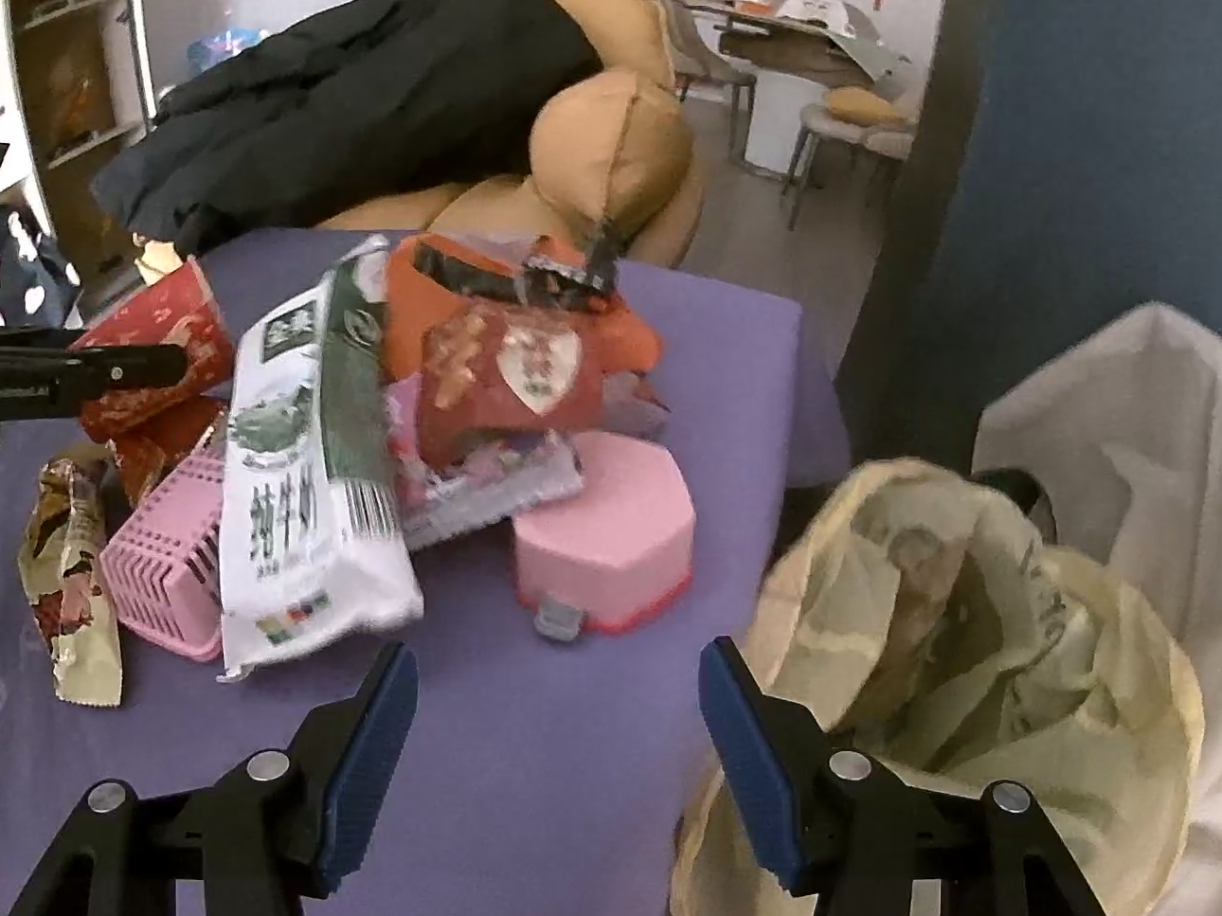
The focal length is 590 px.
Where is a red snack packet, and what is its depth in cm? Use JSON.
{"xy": [500, 366], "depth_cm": 17.9}
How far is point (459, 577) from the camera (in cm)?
21.1
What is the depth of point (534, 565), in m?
0.186
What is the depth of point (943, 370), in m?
0.365
